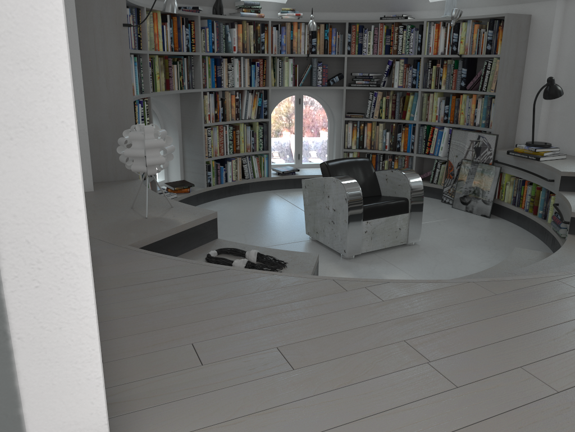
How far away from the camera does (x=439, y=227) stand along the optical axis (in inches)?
195

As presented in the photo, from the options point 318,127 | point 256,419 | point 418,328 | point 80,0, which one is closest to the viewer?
point 256,419

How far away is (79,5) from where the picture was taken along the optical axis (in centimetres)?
340

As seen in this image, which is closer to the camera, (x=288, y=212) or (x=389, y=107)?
(x=288, y=212)

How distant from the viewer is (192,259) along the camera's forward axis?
2756 millimetres

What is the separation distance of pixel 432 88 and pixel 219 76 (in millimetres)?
2465

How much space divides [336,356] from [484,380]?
43cm

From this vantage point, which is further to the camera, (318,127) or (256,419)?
(318,127)

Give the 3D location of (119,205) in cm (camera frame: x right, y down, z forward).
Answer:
(-107, 3, 315)

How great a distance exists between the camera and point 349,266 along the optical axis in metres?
3.98

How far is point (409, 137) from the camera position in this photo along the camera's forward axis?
6.06m

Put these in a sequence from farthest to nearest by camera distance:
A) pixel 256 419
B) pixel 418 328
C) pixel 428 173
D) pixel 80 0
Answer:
pixel 428 173 > pixel 80 0 > pixel 418 328 > pixel 256 419

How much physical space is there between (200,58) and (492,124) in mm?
3170

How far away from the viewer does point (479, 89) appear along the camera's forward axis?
5362 mm

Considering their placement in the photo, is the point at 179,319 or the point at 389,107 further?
the point at 389,107

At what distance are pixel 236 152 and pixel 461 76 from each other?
2.70 meters

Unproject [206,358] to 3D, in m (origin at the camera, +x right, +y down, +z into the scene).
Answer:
(-0.25, 0.48, 1.53)

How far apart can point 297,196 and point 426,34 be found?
2.38 metres

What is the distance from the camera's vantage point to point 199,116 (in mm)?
5500

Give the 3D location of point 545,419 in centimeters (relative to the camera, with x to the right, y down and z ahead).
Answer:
(67, 56, 129)

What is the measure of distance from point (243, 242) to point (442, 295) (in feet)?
8.98

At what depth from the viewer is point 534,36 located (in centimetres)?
508

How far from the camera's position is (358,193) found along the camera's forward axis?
402 centimetres
